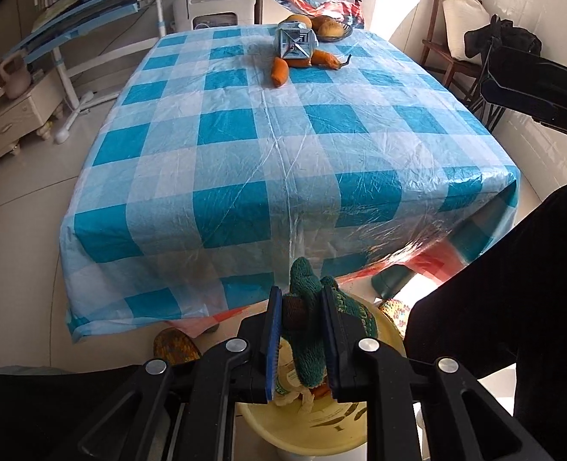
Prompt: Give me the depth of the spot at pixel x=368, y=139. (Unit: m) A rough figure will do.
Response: 0.23

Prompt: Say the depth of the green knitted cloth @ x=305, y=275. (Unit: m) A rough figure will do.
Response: 0.14

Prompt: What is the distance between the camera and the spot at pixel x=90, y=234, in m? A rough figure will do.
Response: 0.17

